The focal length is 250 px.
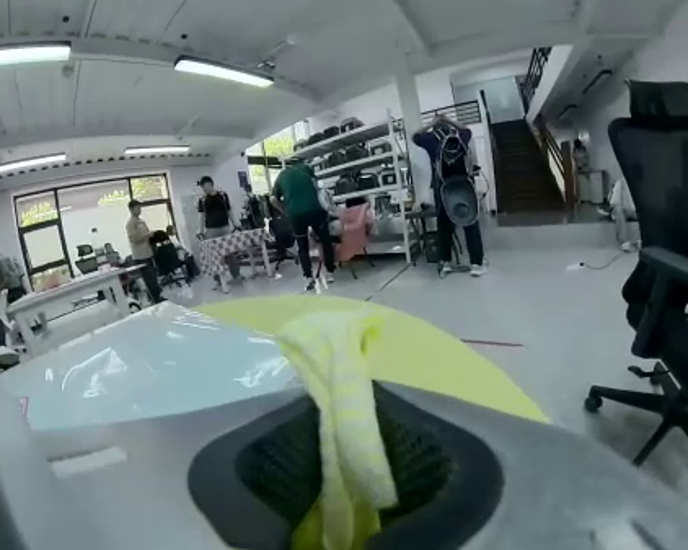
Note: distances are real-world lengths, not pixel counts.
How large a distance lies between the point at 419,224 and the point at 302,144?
226.6 centimetres

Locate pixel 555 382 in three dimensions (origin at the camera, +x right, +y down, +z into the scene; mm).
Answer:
(943, 501, 864)

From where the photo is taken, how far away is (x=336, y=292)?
8.256 feet

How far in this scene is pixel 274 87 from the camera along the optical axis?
109.94 inches

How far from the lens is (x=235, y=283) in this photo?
378.8cm

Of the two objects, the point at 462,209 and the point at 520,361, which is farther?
the point at 462,209

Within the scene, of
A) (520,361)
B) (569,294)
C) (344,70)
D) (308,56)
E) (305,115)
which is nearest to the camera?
(520,361)

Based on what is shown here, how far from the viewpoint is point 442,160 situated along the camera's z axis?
6.621ft

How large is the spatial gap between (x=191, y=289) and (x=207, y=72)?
3238 millimetres

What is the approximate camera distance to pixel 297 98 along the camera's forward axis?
3.516 m

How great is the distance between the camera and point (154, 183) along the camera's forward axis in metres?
4.756

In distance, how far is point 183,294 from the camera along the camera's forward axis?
3.640 m

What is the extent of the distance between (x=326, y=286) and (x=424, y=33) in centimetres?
331.9

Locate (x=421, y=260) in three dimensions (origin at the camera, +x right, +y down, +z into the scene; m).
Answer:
(1.012, -0.188, 3.136)

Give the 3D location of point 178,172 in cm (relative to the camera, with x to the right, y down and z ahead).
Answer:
(-390.6, -235.8, 491.6)

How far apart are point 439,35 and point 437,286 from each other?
10.098 ft

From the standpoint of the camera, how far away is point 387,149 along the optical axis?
2.959 metres

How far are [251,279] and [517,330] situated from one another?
11.537 ft

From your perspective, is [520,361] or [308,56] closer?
[520,361]

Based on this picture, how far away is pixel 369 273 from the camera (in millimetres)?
2981

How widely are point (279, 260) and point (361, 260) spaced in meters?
1.632

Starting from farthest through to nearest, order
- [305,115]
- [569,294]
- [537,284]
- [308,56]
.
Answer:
[305,115] → [308,56] → [537,284] → [569,294]

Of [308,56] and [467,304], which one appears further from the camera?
[308,56]
